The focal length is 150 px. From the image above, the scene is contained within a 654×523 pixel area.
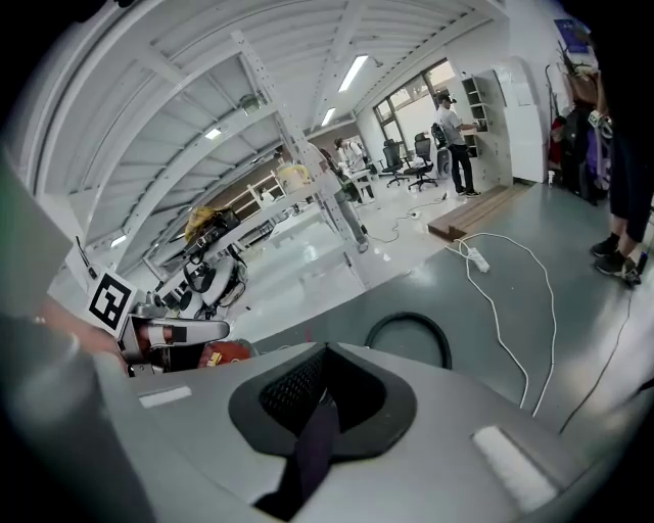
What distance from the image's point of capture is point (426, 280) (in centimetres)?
85.5

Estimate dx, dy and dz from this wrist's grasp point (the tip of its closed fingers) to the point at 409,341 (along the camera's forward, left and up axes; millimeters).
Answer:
(540, -397, -317)

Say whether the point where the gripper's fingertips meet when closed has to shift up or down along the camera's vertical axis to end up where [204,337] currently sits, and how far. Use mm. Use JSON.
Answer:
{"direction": "down", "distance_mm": 40}

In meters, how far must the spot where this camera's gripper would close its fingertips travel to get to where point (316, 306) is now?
1.216

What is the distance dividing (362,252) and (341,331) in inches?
51.12

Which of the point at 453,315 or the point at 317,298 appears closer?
the point at 453,315

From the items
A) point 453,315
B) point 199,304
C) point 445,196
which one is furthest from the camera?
point 445,196

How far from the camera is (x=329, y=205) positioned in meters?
0.751

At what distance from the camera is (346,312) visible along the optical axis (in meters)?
0.956

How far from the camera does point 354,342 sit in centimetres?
77.5

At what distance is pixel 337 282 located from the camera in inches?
55.65

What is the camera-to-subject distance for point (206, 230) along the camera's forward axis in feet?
2.178

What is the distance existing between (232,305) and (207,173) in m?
0.927

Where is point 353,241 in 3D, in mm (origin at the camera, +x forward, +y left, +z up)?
(876, -145, 132)

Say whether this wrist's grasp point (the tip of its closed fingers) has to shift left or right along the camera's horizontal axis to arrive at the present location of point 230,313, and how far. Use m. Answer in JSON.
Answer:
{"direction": "left", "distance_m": 0.651}

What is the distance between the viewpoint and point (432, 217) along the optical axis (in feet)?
6.211

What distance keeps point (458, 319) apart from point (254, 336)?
155.3 centimetres

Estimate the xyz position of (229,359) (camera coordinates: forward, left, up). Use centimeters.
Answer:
(48.6, 38.1, -36.7)

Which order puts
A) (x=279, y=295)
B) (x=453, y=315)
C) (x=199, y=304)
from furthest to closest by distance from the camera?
(x=279, y=295) → (x=199, y=304) → (x=453, y=315)

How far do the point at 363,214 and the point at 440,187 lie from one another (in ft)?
5.654

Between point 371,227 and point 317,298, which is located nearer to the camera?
point 317,298

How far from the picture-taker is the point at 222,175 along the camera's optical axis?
100.9 centimetres

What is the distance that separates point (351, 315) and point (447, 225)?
149.4cm

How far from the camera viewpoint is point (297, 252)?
1085 mm

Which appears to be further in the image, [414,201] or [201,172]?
[414,201]

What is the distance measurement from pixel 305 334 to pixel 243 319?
41.56 inches

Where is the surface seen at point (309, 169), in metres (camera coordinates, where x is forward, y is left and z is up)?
(0.651, 0.087, 0.445)
